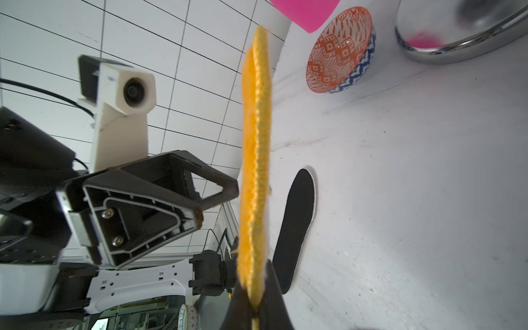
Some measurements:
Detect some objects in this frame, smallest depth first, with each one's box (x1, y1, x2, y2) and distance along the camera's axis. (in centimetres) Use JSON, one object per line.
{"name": "orange patterned bowl", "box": [306, 7, 376, 93], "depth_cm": 30.1}
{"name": "black shoe insole", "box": [273, 169, 315, 294], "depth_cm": 37.2}

